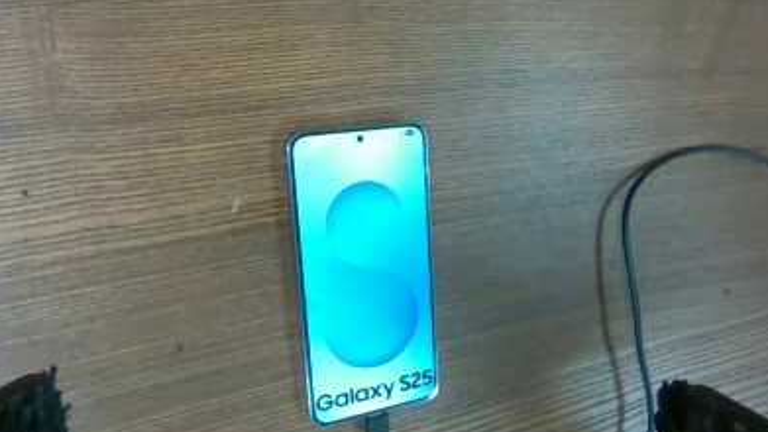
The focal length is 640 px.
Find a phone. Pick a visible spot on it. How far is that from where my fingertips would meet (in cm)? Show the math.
Where the fingertips would meet: pixel (368, 413), depth ≈ 9.5 cm
Phone: pixel (358, 167), depth ≈ 30.5 cm
Forward = object depth − fingertip depth = 30.5 − 9.5 = 21.0 cm
Right of the fingertips ≈ -0.7 cm
Down from the fingertips ≈ -4.4 cm
Distance = √(forward² + right² + down²) = √(21.0² + (-0.7)² + (-4.4)²) = 21.5 cm
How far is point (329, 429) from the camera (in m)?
0.325
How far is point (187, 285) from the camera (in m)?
0.288
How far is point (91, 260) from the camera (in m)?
0.271
